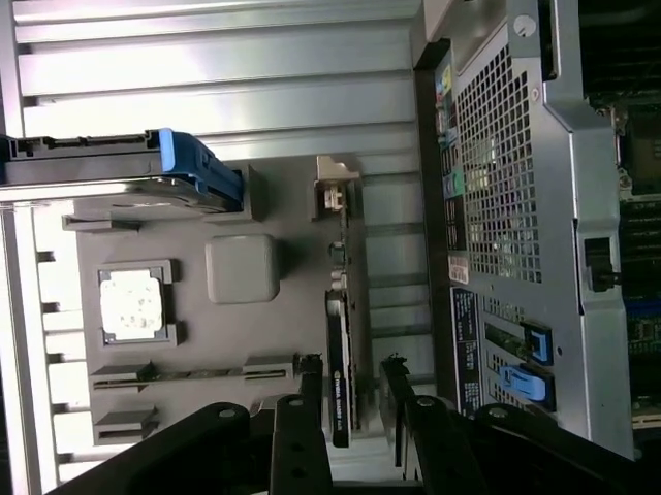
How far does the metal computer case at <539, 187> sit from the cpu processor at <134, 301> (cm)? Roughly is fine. 27 centimeters
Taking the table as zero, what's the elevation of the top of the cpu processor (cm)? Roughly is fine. 2 centimeters
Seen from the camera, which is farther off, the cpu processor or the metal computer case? the cpu processor
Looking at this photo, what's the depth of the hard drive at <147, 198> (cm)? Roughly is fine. 18 centimeters
